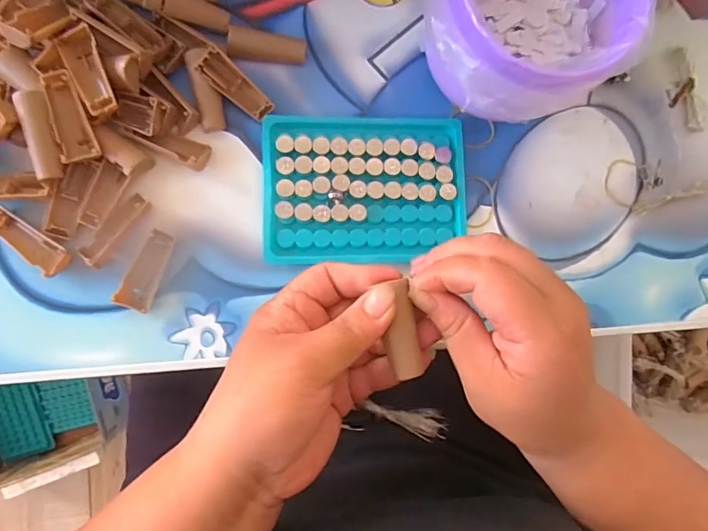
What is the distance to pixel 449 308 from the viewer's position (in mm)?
226

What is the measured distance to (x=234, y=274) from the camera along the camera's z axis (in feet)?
0.960

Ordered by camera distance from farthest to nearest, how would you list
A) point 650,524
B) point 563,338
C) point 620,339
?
1. point 620,339
2. point 650,524
3. point 563,338

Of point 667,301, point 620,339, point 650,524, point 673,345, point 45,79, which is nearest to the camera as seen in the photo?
point 650,524

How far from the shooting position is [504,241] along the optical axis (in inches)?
8.69

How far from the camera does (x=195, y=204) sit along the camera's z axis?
0.292 m

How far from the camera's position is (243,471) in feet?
0.645

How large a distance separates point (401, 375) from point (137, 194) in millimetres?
194

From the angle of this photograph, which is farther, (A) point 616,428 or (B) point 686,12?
(B) point 686,12

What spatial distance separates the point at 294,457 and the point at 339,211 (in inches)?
5.81

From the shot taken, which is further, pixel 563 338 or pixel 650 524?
pixel 650 524

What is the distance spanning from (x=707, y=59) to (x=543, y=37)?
0.538ft

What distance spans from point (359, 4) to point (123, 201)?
0.204 metres

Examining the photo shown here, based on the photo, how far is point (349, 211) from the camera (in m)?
0.293

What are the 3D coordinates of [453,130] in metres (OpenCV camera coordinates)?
(0.067, -0.091, 0.306)

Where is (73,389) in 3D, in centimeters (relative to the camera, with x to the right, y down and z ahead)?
(-45.4, 20.0, 75.1)

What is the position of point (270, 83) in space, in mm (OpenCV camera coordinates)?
(-54, -118, 295)

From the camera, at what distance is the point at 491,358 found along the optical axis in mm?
218

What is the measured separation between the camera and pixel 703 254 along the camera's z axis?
1.084ft

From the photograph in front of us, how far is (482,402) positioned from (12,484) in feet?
2.246

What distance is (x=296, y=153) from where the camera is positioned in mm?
291

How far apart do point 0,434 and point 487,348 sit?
810mm
